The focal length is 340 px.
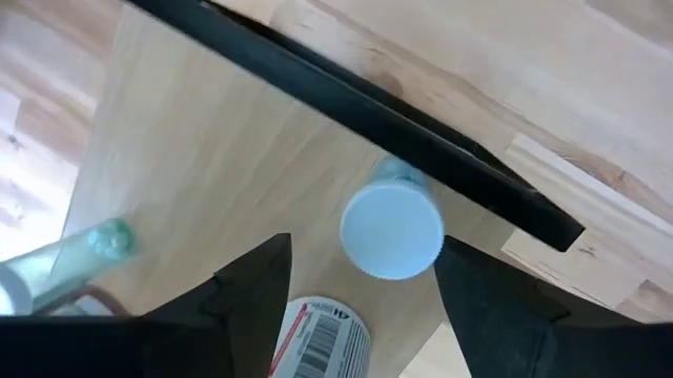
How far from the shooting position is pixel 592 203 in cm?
26.5

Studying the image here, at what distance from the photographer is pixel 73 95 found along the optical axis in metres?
0.338

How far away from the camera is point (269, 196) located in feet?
0.529

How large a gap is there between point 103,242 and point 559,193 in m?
0.310

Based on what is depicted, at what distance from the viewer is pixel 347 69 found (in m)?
0.277

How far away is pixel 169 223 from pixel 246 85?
83 millimetres

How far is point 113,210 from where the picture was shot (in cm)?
18.2

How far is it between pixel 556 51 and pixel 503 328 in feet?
0.820

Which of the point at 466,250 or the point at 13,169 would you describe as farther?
the point at 13,169

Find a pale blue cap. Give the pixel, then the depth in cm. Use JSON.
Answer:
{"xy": [391, 229], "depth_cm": 8.6}

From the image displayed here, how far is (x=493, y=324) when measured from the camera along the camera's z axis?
7.4 cm

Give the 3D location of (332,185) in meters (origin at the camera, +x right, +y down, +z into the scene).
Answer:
(-0.003, -0.003, 0.153)

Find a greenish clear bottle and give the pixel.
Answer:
[100, 245]

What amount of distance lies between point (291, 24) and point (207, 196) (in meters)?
0.180

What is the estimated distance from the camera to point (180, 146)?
16.5 cm

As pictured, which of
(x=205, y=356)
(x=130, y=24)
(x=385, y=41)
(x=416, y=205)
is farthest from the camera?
(x=385, y=41)

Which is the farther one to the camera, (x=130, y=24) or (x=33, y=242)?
(x=33, y=242)

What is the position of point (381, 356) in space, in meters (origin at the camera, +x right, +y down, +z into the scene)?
(0.021, 0.082, 0.169)

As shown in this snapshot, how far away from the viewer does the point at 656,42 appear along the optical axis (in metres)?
0.232
